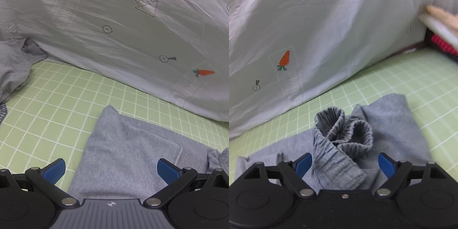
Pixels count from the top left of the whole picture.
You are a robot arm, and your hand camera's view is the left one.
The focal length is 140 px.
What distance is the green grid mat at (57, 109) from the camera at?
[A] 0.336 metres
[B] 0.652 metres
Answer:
[A]
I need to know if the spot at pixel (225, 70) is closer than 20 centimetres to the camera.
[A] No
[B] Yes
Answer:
[A]
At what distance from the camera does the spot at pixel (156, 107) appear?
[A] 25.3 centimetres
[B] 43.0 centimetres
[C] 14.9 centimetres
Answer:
[B]
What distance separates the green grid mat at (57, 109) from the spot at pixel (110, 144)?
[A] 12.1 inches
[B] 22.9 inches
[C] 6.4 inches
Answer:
[C]
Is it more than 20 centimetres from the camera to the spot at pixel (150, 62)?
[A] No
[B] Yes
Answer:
[B]
